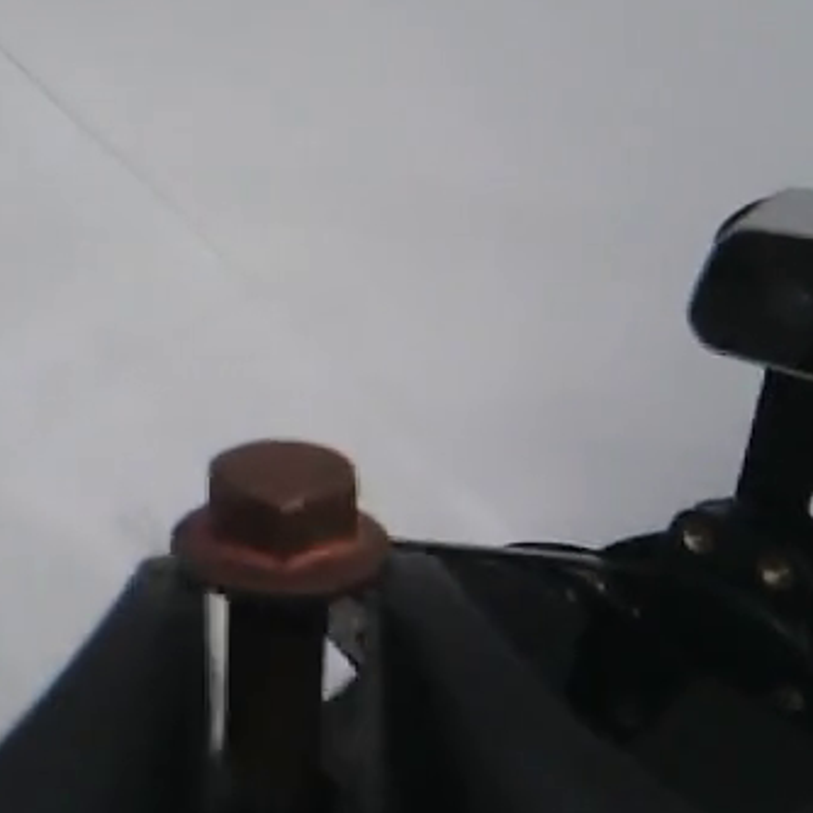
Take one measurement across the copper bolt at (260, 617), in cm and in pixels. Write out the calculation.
Real span ≈ 3.0 cm
Edges: (223, 765), (304, 444)
Apparent span = √((304 − 223)² + (765 − 444)²) = 331 px
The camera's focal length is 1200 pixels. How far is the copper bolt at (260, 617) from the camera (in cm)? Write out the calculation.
Depth = focal length × real span / apparent span = 1200 × 3.0 / 331 = 10.9 cm
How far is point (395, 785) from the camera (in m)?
0.093
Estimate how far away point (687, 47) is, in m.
0.557
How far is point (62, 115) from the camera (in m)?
0.698
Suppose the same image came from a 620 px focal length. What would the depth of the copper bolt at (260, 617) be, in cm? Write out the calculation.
Depth = focal length × real span / apparent span = 620 × 3.0 / 331 = 5.6 cm
